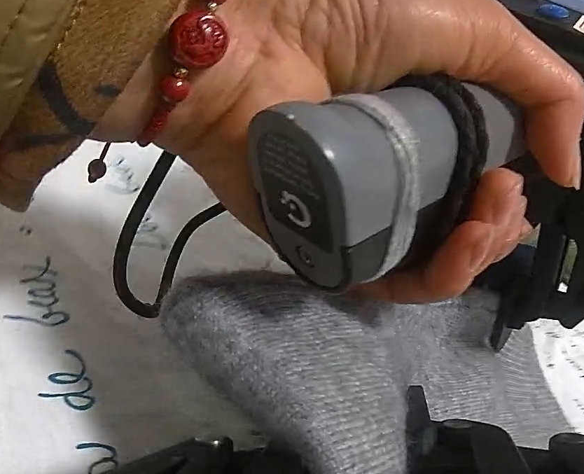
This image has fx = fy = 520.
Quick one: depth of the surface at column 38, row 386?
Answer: 12.9 cm
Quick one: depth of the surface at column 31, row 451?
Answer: 11.1 cm
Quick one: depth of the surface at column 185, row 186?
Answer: 28.4 cm
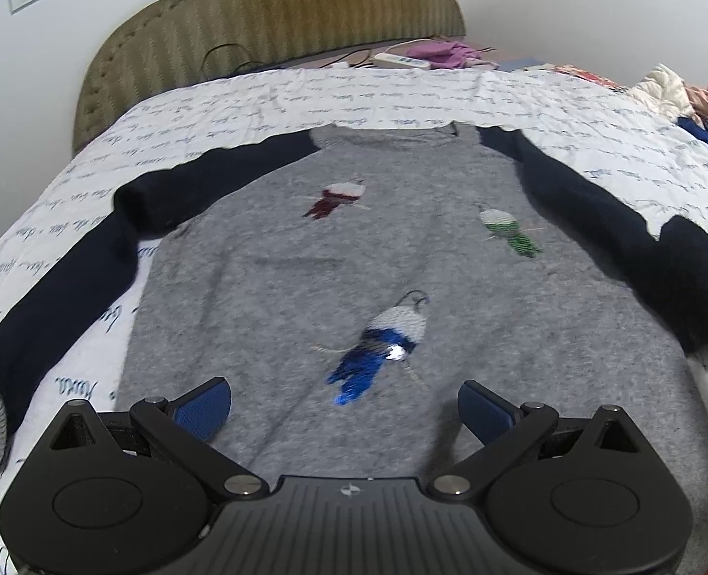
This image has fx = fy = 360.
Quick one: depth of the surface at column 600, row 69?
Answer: 134.6 cm
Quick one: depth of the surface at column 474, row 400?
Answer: 12.4 cm
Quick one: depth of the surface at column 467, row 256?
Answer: 24.1 cm
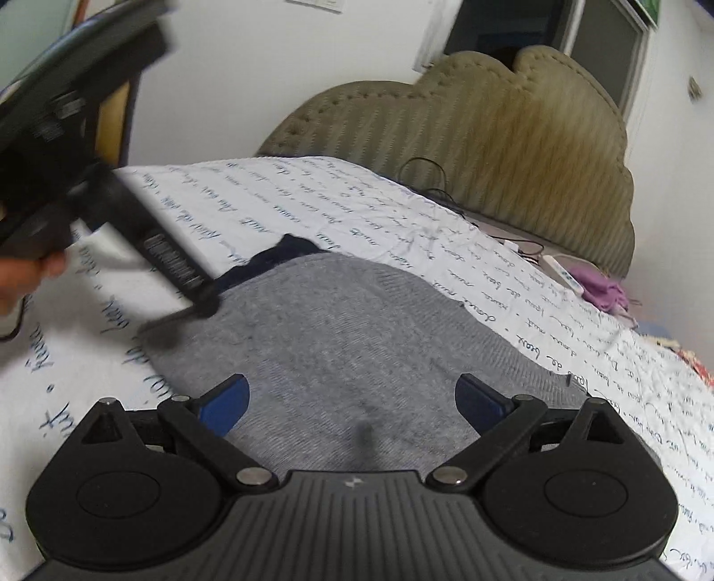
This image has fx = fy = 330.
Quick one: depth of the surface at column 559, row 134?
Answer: 99.4 cm
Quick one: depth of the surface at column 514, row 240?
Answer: 111.3 cm
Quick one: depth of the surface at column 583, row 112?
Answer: 94.9 cm
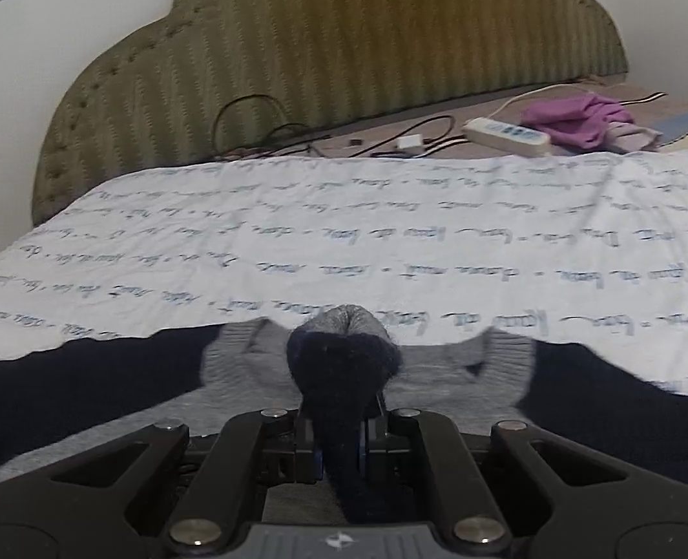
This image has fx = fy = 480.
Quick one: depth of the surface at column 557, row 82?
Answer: 145.1 cm
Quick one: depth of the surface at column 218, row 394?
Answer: 28.5 cm
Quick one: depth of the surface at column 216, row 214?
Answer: 56.5 cm
